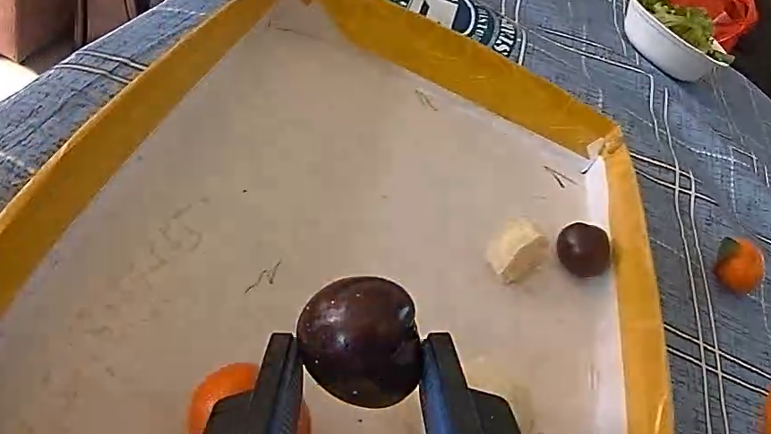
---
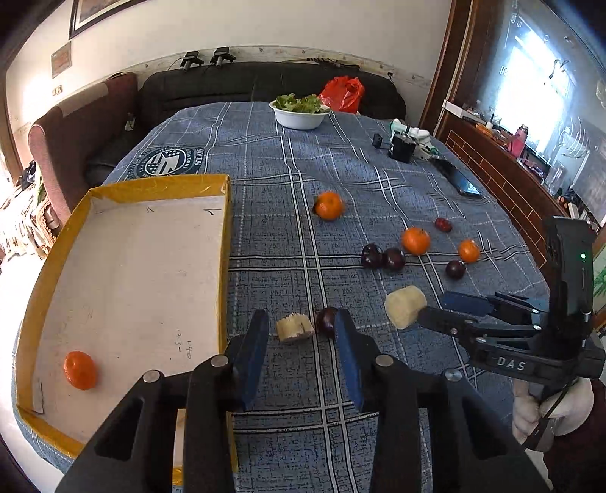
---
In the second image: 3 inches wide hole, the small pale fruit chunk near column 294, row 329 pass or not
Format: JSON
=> {"value": true}
